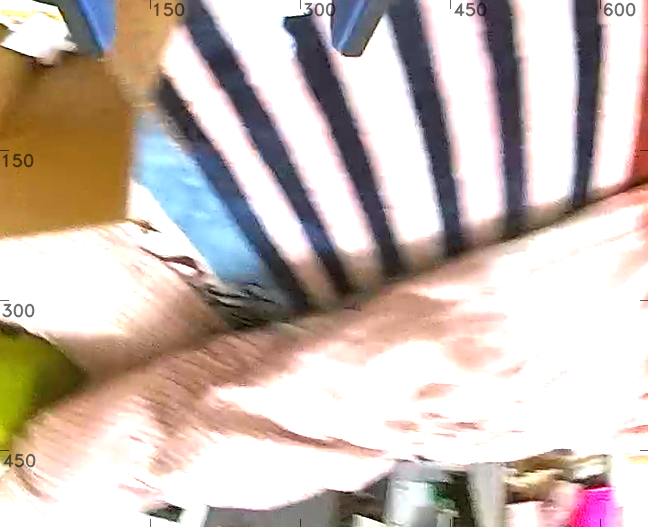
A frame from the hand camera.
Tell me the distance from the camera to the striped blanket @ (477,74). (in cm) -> 33.7 centimeters
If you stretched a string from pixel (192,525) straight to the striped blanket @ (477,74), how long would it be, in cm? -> 142.0 centimeters
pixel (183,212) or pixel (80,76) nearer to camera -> pixel (80,76)
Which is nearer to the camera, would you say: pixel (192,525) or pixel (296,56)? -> pixel (296,56)
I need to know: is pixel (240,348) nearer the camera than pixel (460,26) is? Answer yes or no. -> no
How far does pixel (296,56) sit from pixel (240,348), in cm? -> 36.9 centimeters
